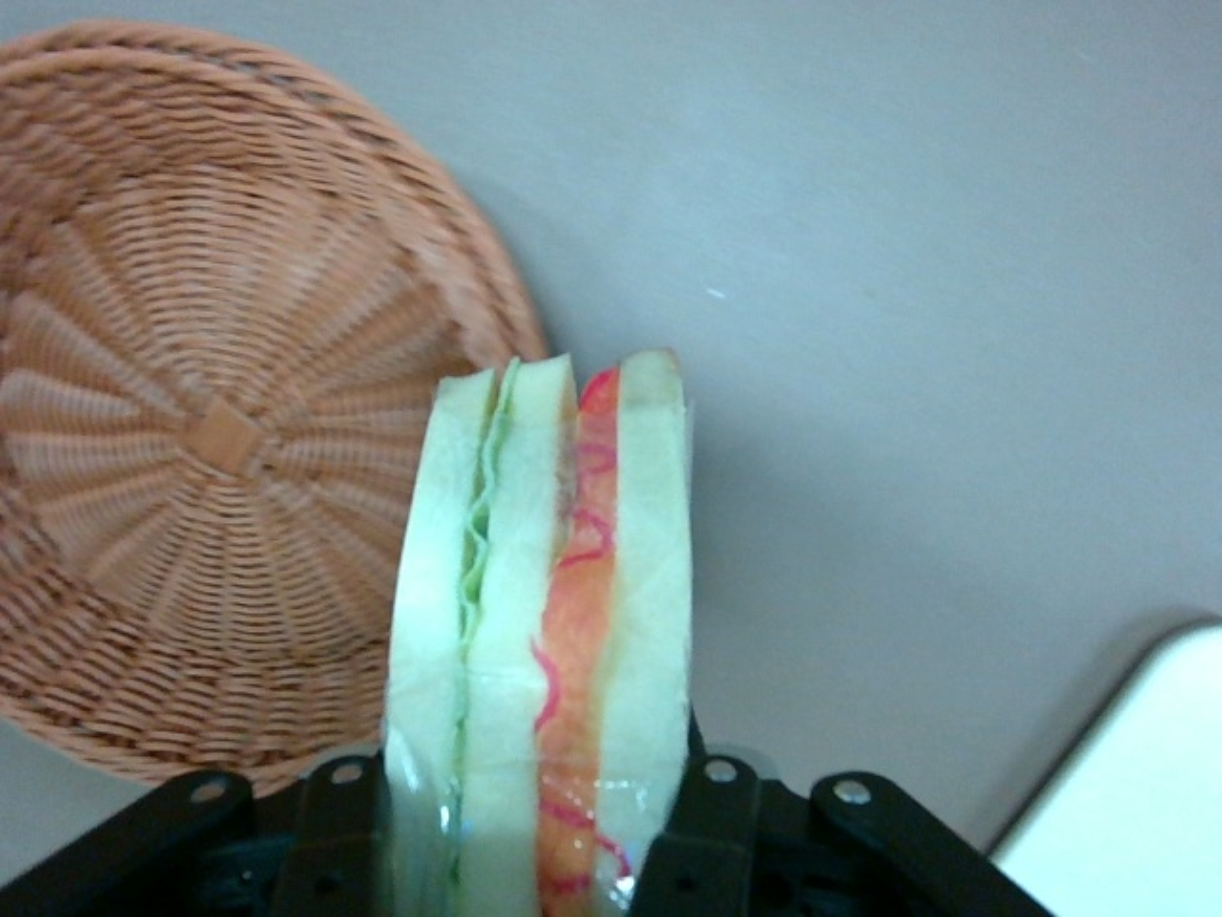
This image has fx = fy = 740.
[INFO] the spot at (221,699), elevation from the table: 27 millimetres
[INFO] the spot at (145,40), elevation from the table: 52 millimetres
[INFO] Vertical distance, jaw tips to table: 167 millimetres
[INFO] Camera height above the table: 313 millimetres
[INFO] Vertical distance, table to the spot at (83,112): 38 millimetres
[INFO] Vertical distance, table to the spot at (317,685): 22 millimetres
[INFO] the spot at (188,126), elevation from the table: 30 millimetres
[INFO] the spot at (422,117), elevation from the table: 0 millimetres
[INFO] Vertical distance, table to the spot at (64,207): 15 millimetres
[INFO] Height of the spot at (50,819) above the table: 0 millimetres
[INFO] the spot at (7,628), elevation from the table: 38 millimetres
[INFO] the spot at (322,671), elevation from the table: 17 millimetres
